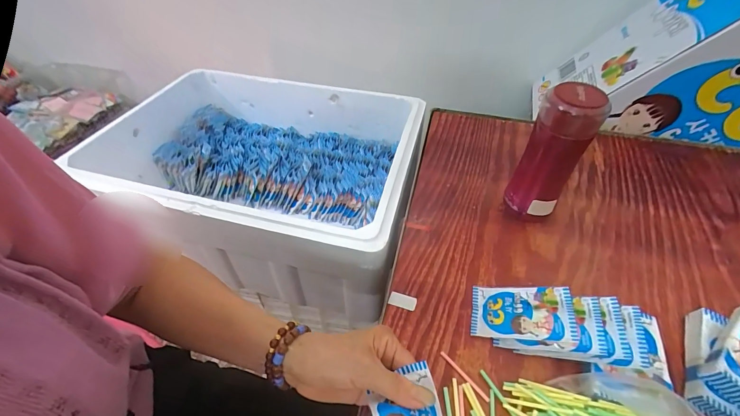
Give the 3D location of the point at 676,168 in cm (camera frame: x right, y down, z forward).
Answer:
(51.3, -6.6, 56.3)

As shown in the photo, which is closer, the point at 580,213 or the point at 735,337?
the point at 735,337

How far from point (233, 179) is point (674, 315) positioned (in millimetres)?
770

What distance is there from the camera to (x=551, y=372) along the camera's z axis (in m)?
0.342

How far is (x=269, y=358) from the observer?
293mm

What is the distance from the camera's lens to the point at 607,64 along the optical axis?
2.097 ft

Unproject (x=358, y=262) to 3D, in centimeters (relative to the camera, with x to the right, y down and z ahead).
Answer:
(-1.6, 7.5, 46.2)

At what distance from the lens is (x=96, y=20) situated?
934mm

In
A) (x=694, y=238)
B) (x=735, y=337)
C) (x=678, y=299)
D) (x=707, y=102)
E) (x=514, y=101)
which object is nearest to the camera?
(x=735, y=337)

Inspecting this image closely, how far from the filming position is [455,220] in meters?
0.490

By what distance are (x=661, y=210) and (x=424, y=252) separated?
0.369 m

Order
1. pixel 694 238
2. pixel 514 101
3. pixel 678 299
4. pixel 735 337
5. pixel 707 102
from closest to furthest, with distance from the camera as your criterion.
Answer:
1. pixel 735 337
2. pixel 678 299
3. pixel 694 238
4. pixel 707 102
5. pixel 514 101

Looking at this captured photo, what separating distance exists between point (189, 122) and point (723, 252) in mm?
1004

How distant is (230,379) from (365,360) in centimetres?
27.9

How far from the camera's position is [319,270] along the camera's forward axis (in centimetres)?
50.7

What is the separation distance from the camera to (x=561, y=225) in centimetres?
48.9

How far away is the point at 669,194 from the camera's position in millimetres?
523

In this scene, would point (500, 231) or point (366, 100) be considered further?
point (366, 100)

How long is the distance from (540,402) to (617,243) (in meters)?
0.260

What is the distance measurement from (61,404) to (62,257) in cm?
9.7

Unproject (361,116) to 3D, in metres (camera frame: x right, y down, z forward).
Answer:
(-0.020, -0.206, 0.760)

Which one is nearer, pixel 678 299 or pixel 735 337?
pixel 735 337

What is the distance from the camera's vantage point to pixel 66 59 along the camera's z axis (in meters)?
1.231
